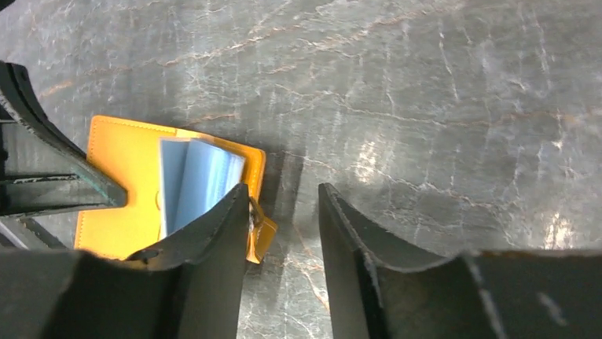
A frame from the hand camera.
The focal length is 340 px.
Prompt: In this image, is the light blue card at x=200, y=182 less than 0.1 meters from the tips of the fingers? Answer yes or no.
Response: Yes.

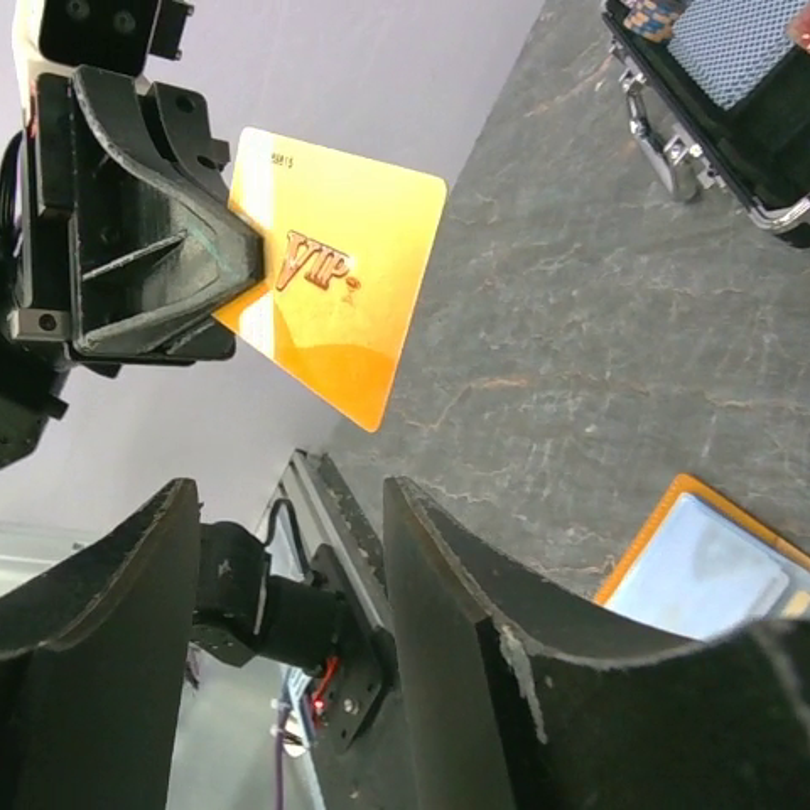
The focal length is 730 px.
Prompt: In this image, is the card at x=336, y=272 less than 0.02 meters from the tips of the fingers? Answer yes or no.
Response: No.

